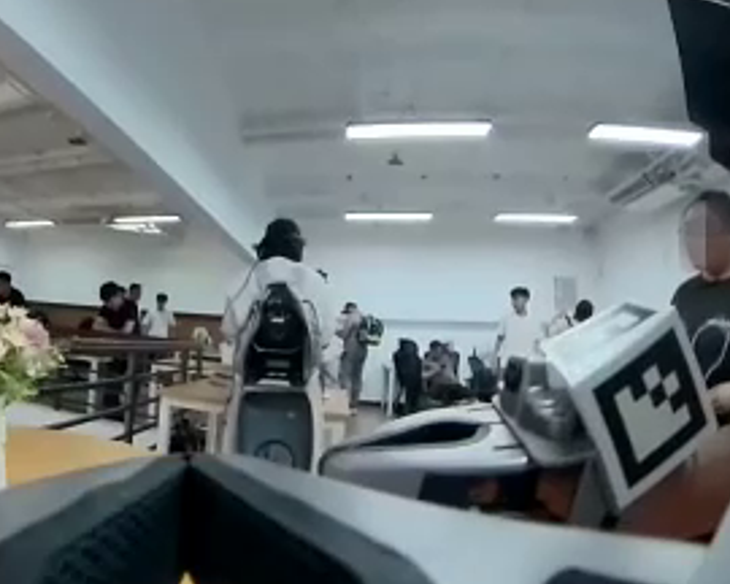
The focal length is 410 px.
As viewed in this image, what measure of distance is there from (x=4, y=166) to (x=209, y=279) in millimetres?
3482

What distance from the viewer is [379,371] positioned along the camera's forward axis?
5.898m

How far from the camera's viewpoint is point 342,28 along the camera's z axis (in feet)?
10.006

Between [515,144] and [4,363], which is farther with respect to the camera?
[515,144]

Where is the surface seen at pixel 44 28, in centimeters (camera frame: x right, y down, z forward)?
(-112.1, -104.7, 103.4)

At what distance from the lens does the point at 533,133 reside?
4.926m

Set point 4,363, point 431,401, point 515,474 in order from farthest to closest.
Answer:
point 431,401, point 4,363, point 515,474

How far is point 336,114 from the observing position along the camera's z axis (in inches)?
167.03

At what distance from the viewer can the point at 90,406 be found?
3.216 meters

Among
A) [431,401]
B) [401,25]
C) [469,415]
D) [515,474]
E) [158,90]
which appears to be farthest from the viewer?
[431,401]

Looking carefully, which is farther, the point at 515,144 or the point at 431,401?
the point at 515,144

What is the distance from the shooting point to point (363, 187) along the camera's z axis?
5.857 m

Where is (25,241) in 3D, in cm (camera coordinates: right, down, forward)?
(-533.9, -78.0, 496.3)

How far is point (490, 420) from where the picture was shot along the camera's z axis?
0.238m

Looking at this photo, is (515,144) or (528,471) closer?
(528,471)

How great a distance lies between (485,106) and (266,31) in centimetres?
247.5

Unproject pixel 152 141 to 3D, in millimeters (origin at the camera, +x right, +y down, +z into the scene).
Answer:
(-1188, -905, 2074)

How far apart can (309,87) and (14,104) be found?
307.1 cm

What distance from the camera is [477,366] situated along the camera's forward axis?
603.9 centimetres

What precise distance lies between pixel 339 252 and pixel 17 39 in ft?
17.493

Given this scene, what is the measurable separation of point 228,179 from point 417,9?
225.7 cm

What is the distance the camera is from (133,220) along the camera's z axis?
17.414 ft

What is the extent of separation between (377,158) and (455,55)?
174.5 cm
